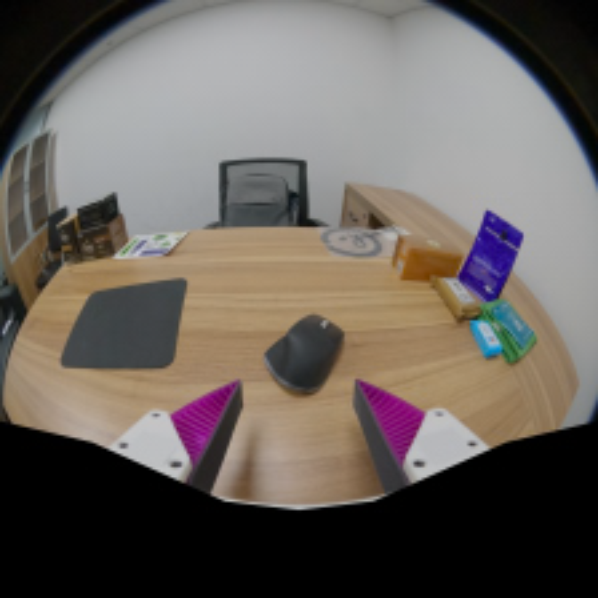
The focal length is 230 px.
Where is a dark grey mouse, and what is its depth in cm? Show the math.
Location: (303, 359)
Endpoints: (288, 334), (326, 372)
Span in the image = sqrt((326 - 288)^2 + (372 - 334)^2) = 54 px
Physical span ≈ 6.2 cm
Distance = focal length * physical span / span in the image = 230 * 6.2 / 54 = 26.4 cm
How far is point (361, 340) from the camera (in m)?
0.326
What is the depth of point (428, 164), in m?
1.060
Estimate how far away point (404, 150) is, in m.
1.271
